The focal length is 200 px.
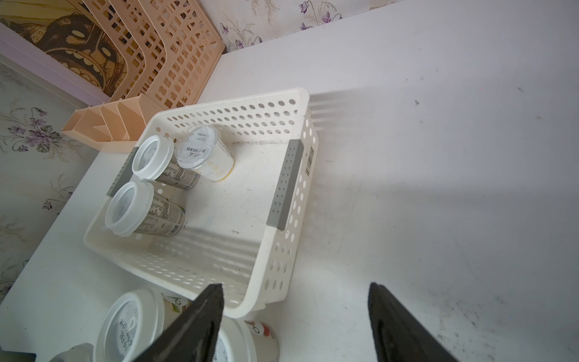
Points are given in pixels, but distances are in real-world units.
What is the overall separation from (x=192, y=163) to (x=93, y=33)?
44.7 cm

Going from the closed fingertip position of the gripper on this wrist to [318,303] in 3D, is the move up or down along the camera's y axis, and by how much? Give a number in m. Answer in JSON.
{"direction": "down", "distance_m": 0.065}

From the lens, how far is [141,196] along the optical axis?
0.277 m

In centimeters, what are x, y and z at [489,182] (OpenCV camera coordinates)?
(18.5, 0.2, 18.9)

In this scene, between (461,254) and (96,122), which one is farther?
(96,122)

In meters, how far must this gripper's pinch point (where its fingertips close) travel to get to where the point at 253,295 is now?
0.070

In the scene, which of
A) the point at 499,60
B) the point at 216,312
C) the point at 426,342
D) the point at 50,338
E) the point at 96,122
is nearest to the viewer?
the point at 426,342

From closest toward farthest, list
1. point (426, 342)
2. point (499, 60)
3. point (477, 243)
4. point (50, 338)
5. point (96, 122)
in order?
point (426, 342) < point (477, 243) < point (499, 60) < point (50, 338) < point (96, 122)

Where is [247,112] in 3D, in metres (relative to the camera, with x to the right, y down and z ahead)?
(-0.061, -0.089, 0.288)

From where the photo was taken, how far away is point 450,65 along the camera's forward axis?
0.843ft

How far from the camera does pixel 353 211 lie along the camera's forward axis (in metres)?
0.228

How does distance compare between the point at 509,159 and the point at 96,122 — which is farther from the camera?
the point at 96,122

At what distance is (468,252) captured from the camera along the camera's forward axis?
17.5cm

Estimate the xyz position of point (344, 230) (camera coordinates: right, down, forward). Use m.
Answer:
(0.059, 0.052, 0.223)

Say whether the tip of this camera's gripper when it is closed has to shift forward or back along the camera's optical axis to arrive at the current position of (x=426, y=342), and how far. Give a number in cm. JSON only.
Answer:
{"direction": "back", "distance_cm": 3.3}

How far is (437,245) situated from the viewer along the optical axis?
7.28 inches

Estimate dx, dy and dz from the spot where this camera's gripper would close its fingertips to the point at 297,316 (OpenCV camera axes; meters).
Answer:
(0.006, 0.079, 0.111)

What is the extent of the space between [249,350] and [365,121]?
0.260m

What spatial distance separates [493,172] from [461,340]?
0.140m

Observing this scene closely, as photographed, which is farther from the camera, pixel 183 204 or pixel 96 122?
pixel 96 122

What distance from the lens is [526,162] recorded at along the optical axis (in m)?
0.184

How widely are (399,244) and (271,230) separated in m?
0.126

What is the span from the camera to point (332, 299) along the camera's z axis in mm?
200

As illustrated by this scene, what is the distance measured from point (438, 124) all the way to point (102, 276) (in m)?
0.562

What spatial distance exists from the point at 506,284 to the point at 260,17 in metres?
0.593

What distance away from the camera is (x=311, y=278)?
8.51 inches

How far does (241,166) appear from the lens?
12.96 inches
